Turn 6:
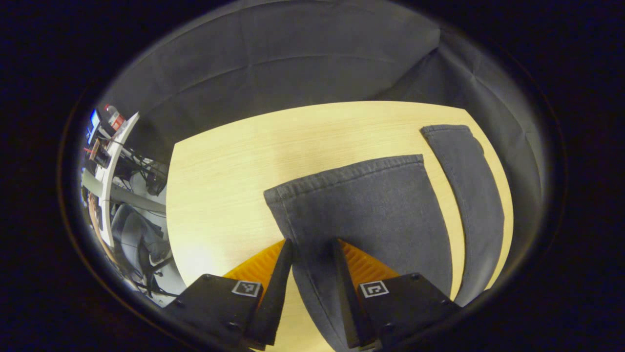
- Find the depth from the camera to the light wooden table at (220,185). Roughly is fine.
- 18cm
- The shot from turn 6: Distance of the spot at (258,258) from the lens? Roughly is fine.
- 10cm
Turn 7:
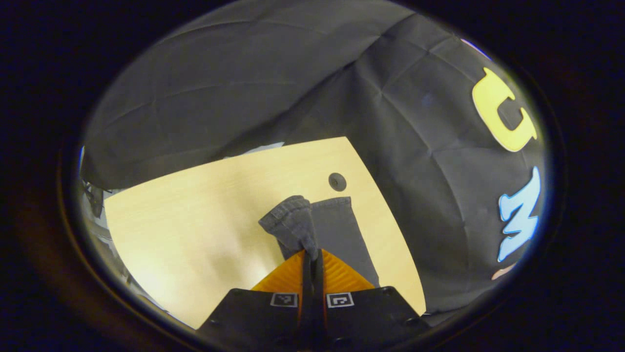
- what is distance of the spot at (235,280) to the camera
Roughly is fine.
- 21cm
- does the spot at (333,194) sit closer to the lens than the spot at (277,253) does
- No
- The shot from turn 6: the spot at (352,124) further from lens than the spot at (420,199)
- Yes
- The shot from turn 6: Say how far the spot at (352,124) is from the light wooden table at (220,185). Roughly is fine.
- 21cm
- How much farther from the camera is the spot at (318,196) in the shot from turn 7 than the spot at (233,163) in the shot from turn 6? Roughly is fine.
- 16cm
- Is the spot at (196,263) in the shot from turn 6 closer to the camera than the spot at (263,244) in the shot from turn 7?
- Yes
